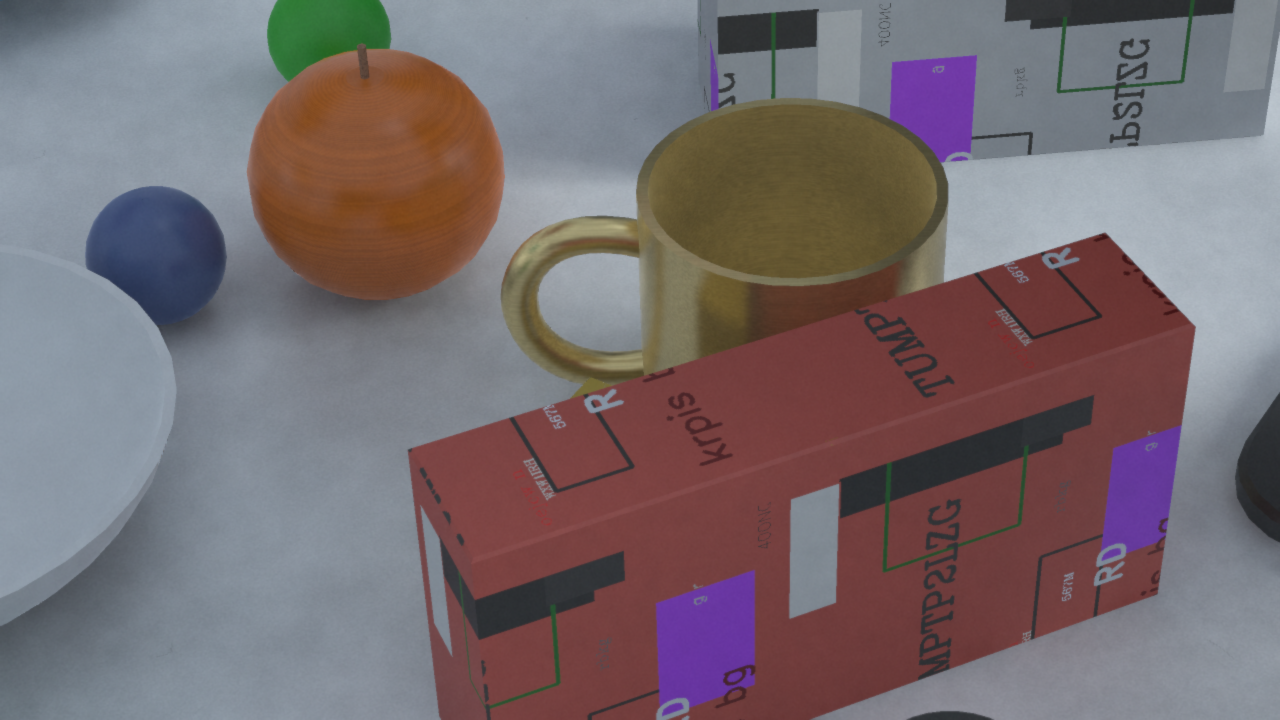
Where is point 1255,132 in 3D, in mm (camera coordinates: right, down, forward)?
(190, -70, 804)

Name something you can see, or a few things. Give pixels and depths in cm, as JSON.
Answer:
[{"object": "box", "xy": [814, 505], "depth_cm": 58.3}]

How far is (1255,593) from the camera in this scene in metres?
0.658

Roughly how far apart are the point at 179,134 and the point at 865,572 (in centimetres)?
31.9

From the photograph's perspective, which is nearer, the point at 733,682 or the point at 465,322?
the point at 733,682

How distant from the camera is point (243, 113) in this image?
2.727ft

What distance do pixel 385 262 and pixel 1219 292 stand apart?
239 mm

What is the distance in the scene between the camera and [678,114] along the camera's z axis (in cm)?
82.4

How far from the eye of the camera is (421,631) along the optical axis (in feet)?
2.154

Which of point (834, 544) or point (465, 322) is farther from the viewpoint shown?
point (465, 322)

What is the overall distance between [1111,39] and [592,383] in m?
0.220

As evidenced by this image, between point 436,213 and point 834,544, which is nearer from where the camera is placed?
point 834,544

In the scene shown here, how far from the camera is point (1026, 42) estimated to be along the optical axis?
77.4 centimetres

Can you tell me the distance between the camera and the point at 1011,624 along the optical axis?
0.640 m

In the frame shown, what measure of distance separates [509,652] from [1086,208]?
28.8cm

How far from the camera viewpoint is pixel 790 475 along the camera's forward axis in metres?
0.573

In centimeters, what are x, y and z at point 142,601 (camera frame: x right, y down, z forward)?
(-12.8, 6.2, 66.7)

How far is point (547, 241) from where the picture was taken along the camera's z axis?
2.196 feet
